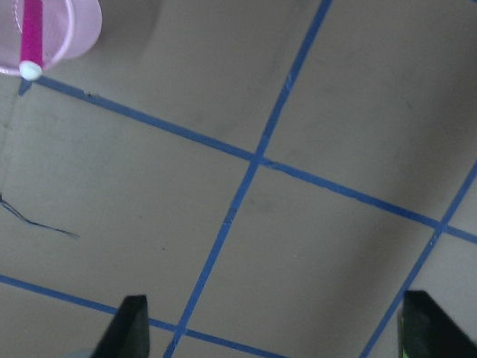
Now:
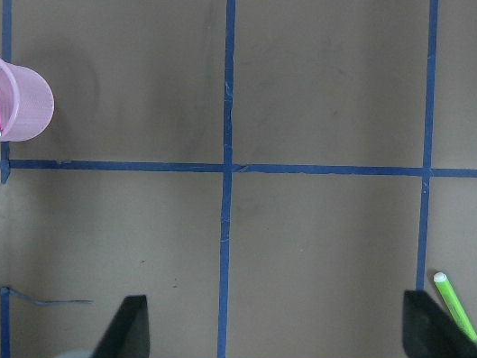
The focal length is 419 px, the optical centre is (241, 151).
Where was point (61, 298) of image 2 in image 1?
[49, 224]
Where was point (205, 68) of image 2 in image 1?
[274, 50]
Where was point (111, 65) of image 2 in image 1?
[175, 9]
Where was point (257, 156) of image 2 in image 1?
[290, 158]
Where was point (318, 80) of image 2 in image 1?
[383, 105]
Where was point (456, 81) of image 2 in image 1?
out of view
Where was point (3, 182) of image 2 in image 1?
[20, 94]
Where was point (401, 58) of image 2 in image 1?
[473, 113]
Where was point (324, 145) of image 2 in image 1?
[359, 170]
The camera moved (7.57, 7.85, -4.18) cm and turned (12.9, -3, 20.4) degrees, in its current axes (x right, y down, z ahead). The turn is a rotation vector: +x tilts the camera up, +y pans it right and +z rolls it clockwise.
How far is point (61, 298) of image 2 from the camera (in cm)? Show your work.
Same point in image 1: (49, 224)
Lens distortion: small
Without the rotation = (49, 224) rotated by (-12.9, 3, -20.4) degrees = (116, 387)
Parallax in y = 387 - 298 = 89 px
Pixels from centre = 387 - 151 = 236 px
Depth = (focal length * move down - pixels from centre * move ahead) / parallax = (419 * 7.85 - 236 * (-4.18)) / 89 = (3289.15 - (-986.48)) / 89 = 4275.63 / 89 = 48.0 cm
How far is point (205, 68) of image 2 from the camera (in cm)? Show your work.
Same point in image 1: (274, 50)
Lens distortion: small
Without the rotation = (274, 50) rotated by (-12.9, 3, -20.4) degrees = (274, 135)
Parallax in x = 274 - 205 = 69 px
Pixels from centre = 274 - 241 = 33 px
Depth = (focal length * move right - pixels from centre * move ahead) / parallax = (419 * 7.57 - 33 * (-4.18)) / 69 = (3171.83 - (-137.94)) / 69 = 3309.77 / 69 = 48.0 cm
